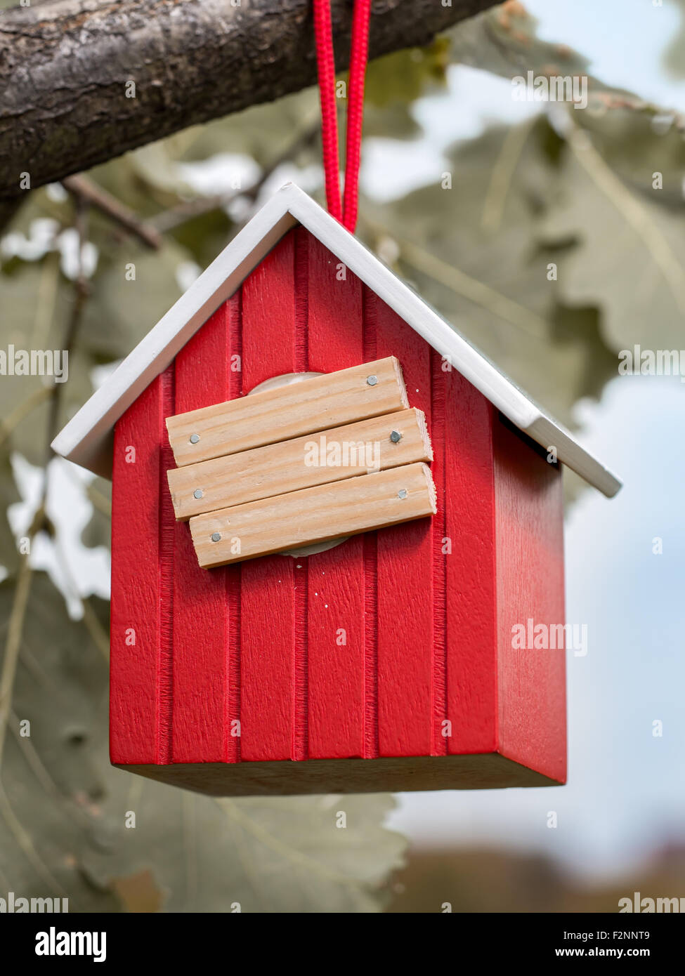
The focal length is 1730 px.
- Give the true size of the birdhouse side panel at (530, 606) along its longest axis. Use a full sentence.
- Measured end to end, the birdhouse side panel at (530, 606) is approximately 7.9 cm.
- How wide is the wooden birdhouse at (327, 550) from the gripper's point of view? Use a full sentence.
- The wooden birdhouse at (327, 550) is roughly 13.3 cm across.
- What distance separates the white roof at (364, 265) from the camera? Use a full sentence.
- In camera coordinates, the white roof at (364, 265) has a depth of 39.7 cm.
